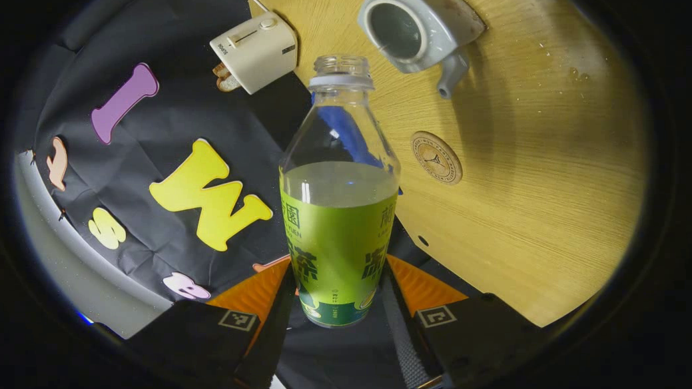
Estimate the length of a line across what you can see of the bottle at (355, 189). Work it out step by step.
Physical size ≈ 5.2 cm
Endpoints: (281, 193), (398, 188)
Size in pixels = √((398 − 281)² + (193 − 188)²) = 117 px
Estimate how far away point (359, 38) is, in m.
0.22
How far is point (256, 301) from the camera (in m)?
0.08
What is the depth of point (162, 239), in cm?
55.0
